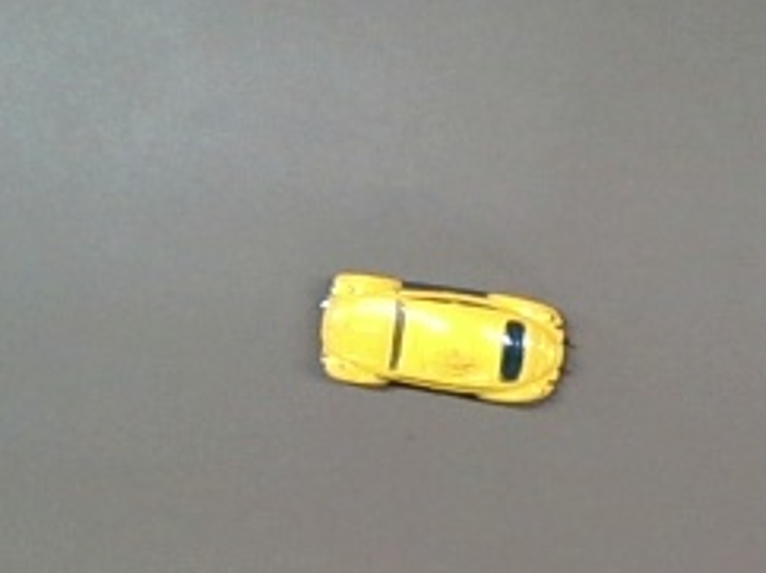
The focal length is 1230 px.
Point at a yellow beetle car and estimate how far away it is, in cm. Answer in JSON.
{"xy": [473, 343], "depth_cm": 52.2}
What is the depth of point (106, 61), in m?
0.546
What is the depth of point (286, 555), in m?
0.567
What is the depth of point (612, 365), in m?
0.551
